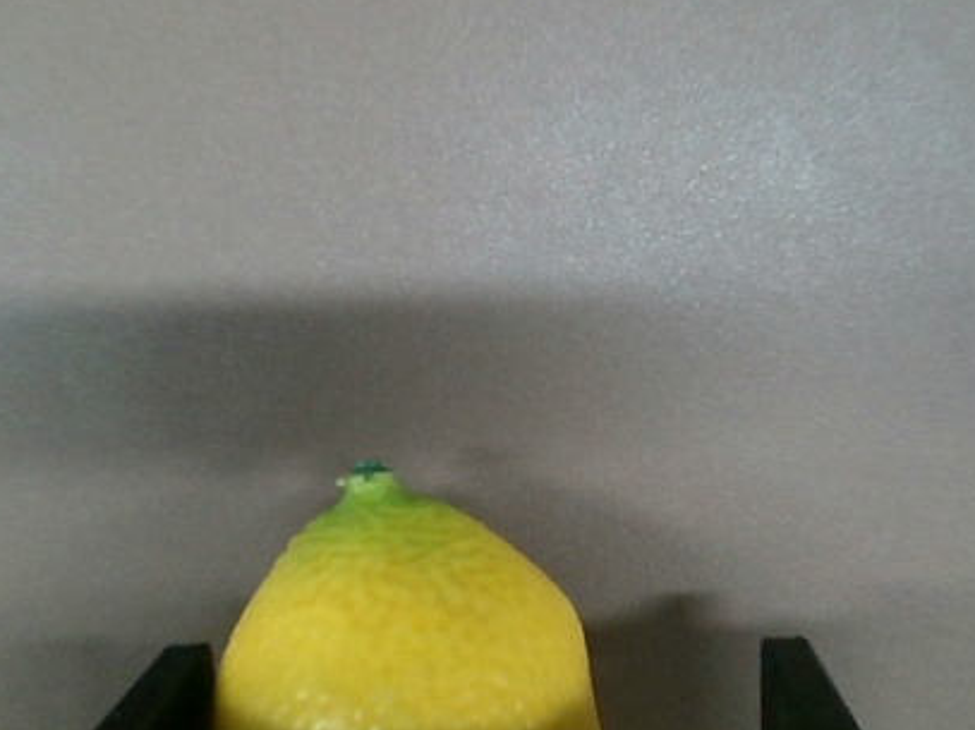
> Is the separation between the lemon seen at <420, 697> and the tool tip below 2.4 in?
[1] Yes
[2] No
1
